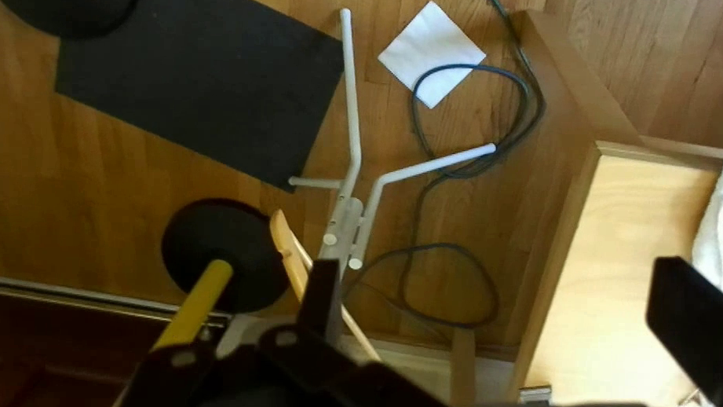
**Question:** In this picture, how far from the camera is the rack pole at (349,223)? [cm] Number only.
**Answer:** 86.7

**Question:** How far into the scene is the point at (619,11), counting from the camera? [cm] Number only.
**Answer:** 110.8

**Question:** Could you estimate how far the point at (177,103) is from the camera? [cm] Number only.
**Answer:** 133.8

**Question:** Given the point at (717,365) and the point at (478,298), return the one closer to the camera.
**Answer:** point at (717,365)

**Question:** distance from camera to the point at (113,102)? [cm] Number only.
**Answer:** 136.2

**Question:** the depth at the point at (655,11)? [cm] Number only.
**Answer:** 109.8

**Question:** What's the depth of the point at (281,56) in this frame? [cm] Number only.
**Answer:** 124.7

